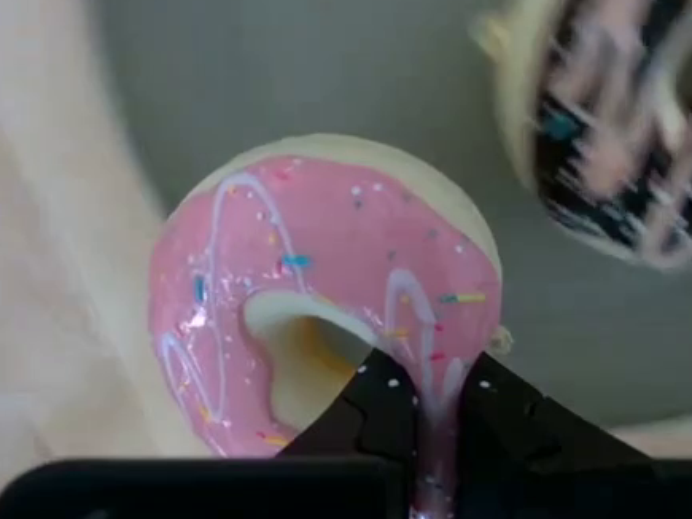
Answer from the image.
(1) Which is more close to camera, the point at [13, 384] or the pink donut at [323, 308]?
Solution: pink donut at [323, 308]
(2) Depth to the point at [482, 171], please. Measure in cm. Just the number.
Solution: 13.6
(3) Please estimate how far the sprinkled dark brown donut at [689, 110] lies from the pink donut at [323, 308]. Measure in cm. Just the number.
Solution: 8.6
